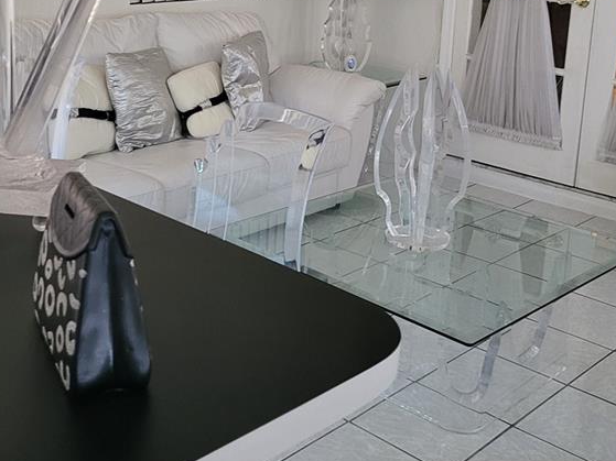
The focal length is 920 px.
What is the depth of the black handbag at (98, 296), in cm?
106.2
